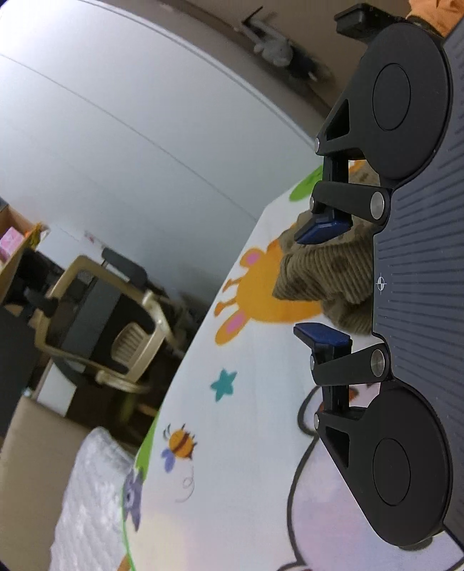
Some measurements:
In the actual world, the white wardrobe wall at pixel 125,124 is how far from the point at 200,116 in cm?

29.4

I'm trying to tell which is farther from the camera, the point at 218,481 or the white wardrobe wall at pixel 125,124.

white wardrobe wall at pixel 125,124

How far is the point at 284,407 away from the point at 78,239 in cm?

153.7

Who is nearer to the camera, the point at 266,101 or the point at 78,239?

point at 266,101

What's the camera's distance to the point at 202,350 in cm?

39.8

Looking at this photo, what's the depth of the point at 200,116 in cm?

72.2

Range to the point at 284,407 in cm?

22.8

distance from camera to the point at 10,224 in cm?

134.6

